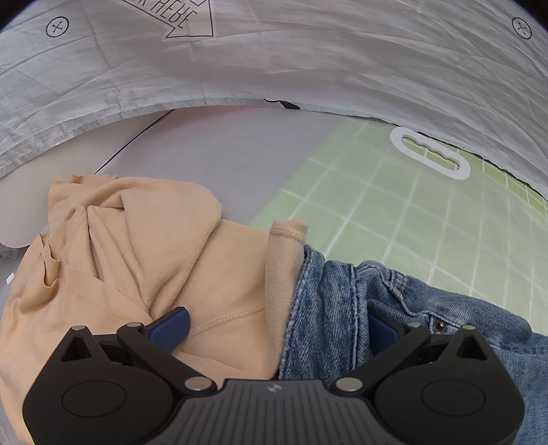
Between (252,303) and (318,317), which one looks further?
(252,303)

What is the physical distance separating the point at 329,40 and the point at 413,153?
155 mm

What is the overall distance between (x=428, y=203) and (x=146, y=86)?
32.3 centimetres

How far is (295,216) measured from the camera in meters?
0.191

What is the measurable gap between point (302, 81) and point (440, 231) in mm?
219

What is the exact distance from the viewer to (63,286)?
0.455 ft

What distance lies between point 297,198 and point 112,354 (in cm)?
16.7

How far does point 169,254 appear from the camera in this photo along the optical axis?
0.151 meters

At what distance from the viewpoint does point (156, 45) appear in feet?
0.620

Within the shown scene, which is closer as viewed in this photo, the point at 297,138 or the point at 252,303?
the point at 252,303

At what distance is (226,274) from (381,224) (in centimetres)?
11.9

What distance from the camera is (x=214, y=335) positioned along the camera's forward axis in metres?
0.134

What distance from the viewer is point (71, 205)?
7.20 inches

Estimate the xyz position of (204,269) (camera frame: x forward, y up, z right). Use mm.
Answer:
(159, -12, -44)

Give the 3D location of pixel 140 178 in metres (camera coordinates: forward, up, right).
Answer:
(0.207, 0.066, -0.122)

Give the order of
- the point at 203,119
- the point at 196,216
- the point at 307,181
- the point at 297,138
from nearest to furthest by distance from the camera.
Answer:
the point at 196,216 < the point at 307,181 < the point at 297,138 < the point at 203,119

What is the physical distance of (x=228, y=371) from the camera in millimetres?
116

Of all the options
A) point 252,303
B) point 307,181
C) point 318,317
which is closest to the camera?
point 318,317

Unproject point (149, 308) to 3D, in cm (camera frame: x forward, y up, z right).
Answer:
(13.5, -3.4, -7.2)

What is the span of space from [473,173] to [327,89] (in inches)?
7.55

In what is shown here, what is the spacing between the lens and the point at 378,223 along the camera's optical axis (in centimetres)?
18.3

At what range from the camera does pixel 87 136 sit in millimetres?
224

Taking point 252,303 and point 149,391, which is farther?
point 252,303
